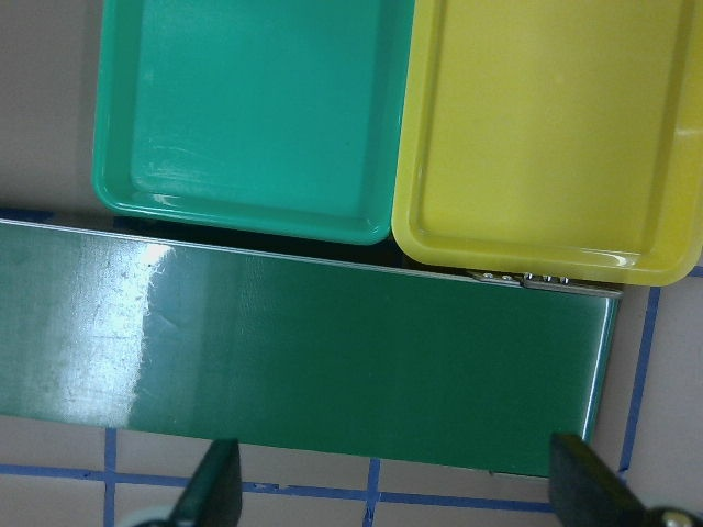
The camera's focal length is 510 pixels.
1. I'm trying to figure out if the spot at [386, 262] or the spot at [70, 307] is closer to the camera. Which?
The spot at [70, 307].
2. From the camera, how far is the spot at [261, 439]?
Approximately 39.8 cm.
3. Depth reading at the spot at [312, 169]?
Approximately 43.8 cm.
